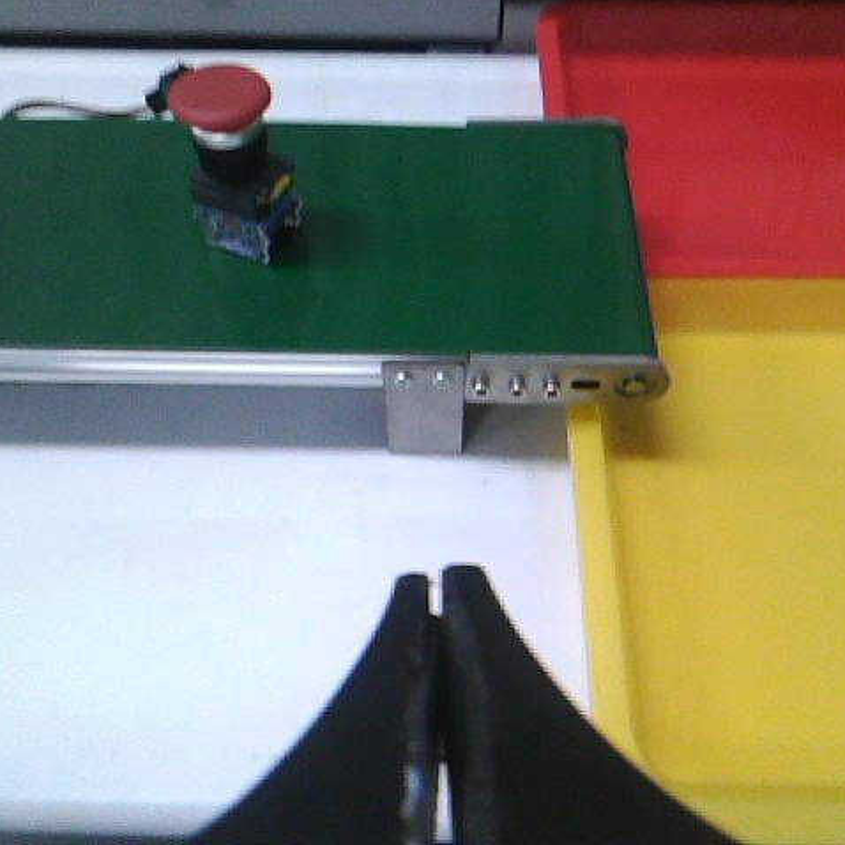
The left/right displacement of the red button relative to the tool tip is 8.5 cm left.
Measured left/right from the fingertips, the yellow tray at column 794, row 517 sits 14.9 cm right.
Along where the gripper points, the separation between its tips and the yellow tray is 23.5 cm.
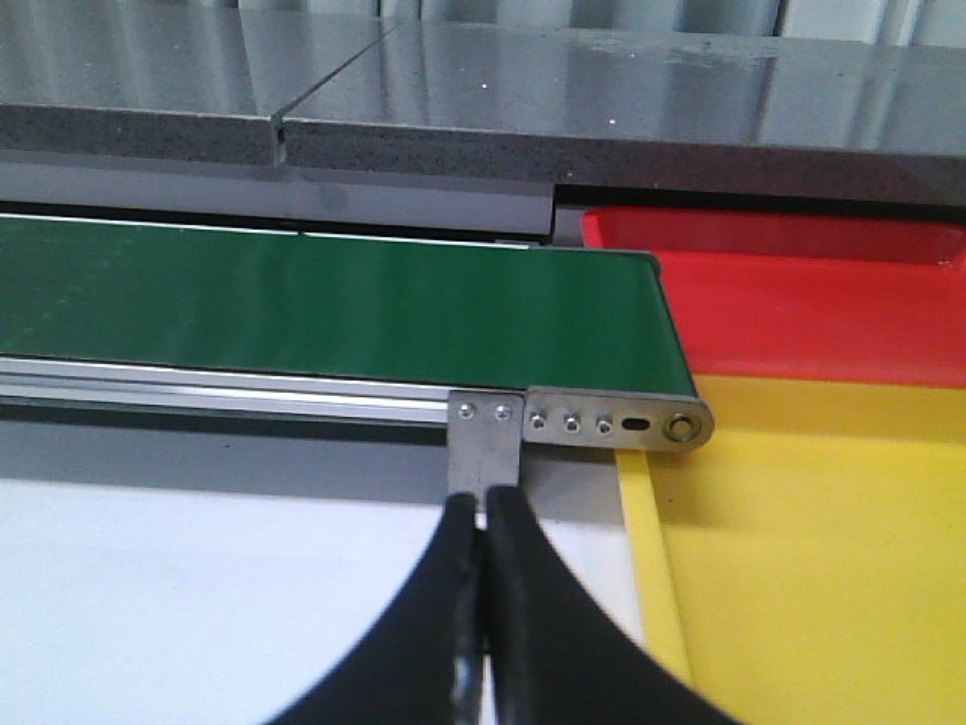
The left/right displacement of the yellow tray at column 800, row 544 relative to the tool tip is 14.1 cm right.
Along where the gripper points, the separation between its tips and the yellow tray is 18.8 cm.
